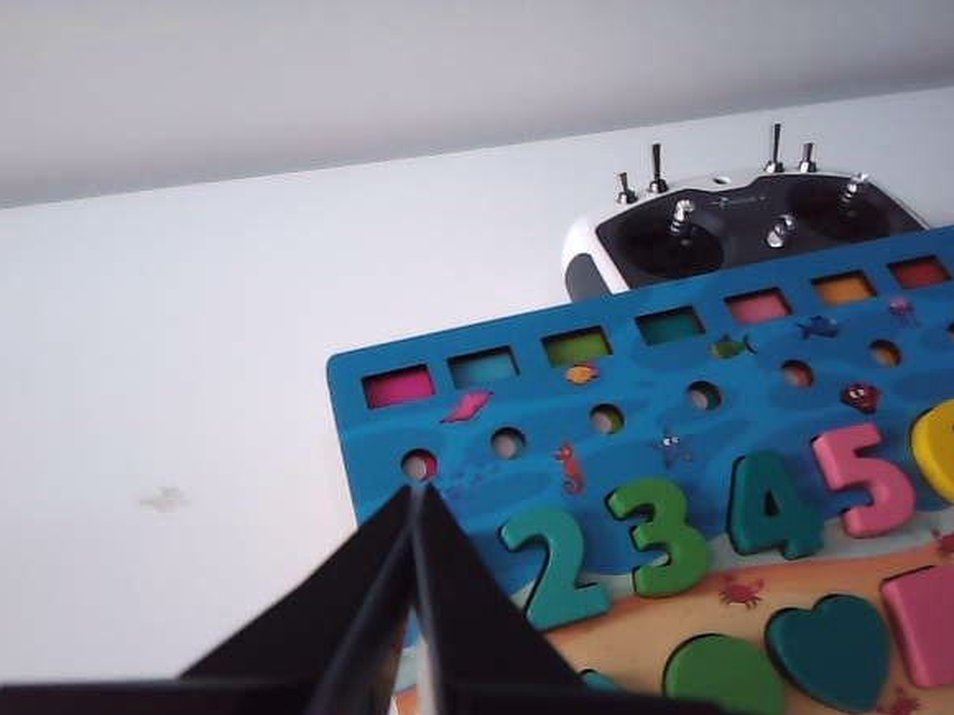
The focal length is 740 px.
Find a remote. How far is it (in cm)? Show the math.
Location: (739, 230)
Edges: (568, 235), (860, 175)
Size in the image = sqrt((860 - 568)**2 + (235 - 175)**2) = 298 px
Real size ~ 14.2 cm
Distance from the camera = focal length * real size / size in the image = 740 * 14.2 / 298 = 35.3 cm
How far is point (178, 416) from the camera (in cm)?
35.7
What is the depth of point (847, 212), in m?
0.345
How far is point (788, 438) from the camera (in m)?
0.255
